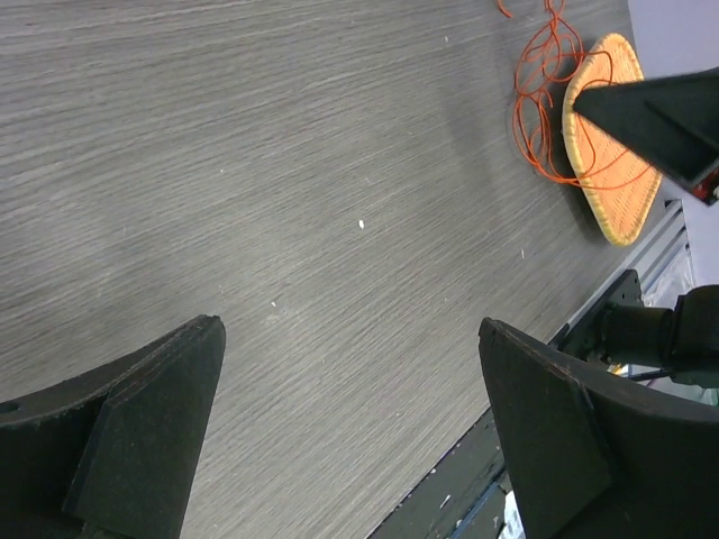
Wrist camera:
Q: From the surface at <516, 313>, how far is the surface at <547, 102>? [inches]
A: approx. 8.3 inches
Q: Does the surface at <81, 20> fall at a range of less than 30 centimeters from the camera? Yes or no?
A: yes
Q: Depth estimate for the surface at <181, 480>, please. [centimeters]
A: approx. 11.2 centimeters
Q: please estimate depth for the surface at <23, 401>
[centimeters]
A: approx. 7.8 centimeters
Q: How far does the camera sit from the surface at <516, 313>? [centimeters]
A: approx. 39.5 centimeters
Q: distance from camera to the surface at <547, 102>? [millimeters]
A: approx. 430 millimeters
